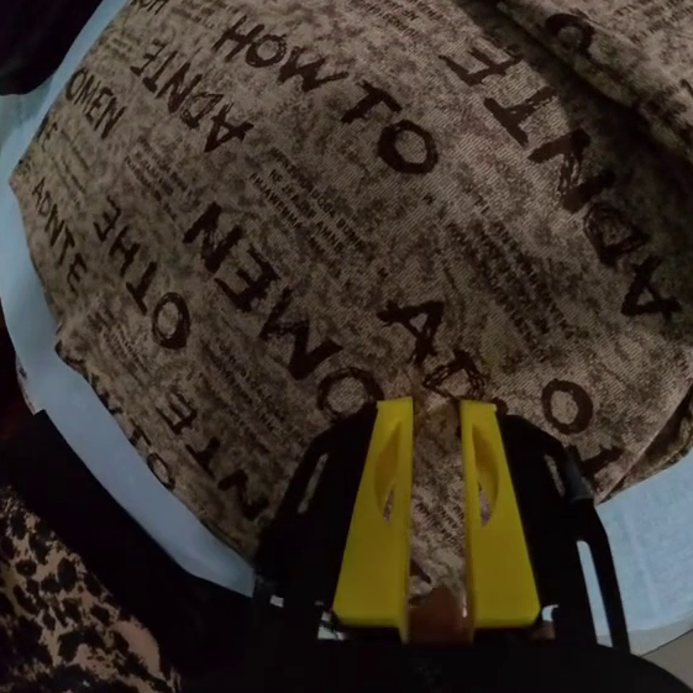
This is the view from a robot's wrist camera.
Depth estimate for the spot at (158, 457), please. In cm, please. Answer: 24.8 centimetres
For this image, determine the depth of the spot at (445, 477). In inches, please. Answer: 6.9 inches
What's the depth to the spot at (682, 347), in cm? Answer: 11.5 centimetres
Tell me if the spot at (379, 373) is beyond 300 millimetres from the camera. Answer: no
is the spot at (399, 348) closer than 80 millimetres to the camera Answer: no
